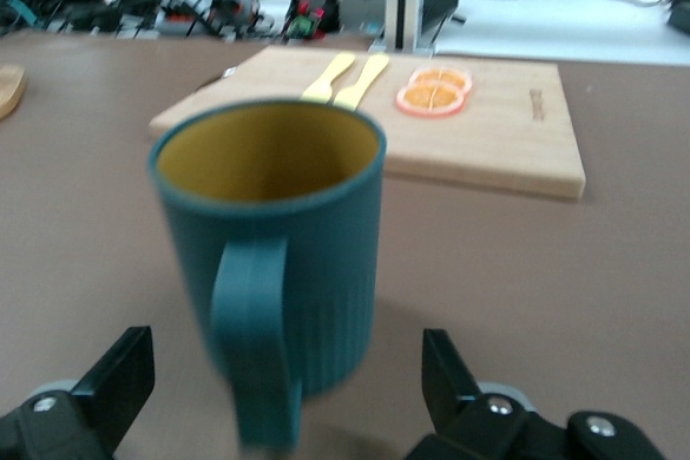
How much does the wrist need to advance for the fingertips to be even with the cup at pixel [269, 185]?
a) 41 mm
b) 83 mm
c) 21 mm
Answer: a
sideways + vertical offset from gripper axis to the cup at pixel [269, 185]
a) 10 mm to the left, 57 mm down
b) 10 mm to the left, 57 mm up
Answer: b
